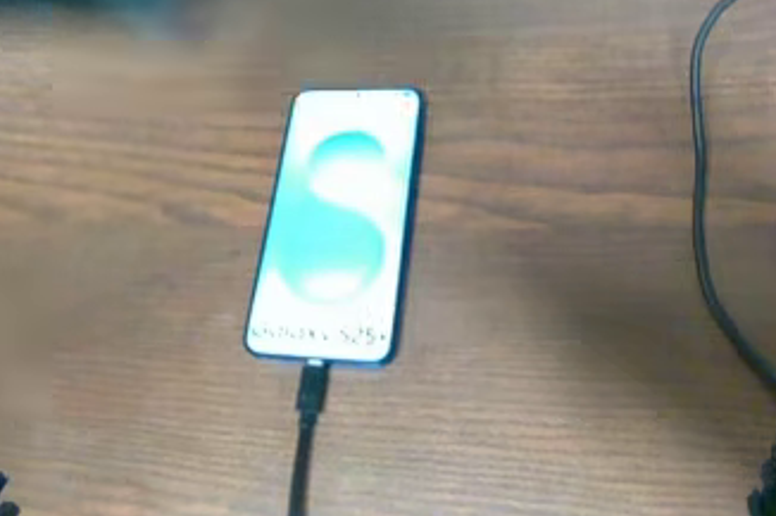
To fit around the phone, the fingers should spread 76 millimetres.
From where the picture was taken, the phone is about 380 millimetres away.
